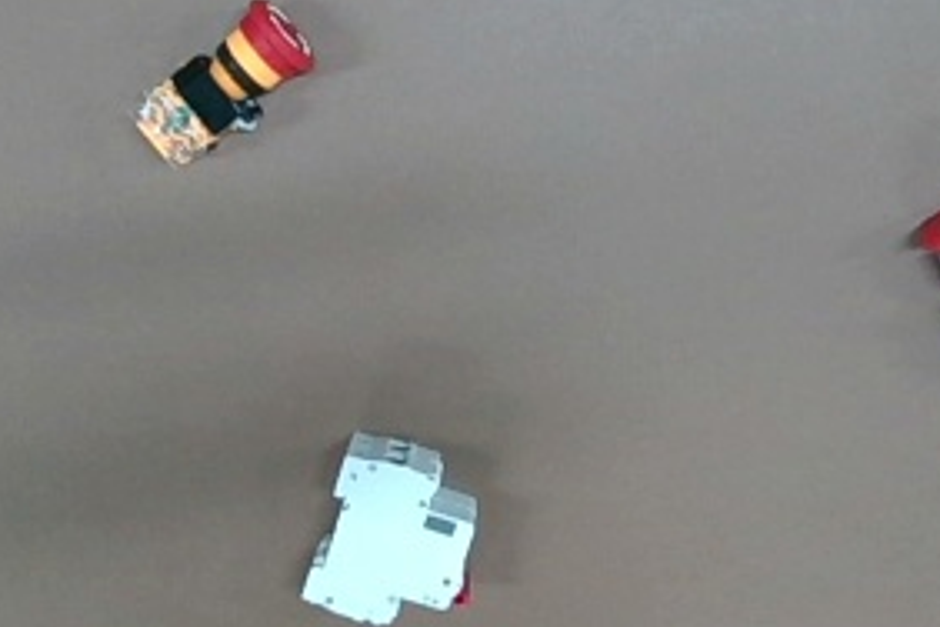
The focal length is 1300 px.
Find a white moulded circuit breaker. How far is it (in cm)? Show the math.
Pixel: (395, 548)
Opposite edges: (374, 622), (426, 450)
Apparent span = √((426 − 374)² + (622 − 450)²) = 180 px
Real span ≈ 8.1 cm
Depth = focal length × real span / apparent span = 1300 × 8.1 / 180 = 58.5 cm
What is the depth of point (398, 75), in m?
0.58
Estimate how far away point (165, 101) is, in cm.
55.4
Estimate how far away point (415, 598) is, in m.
0.59
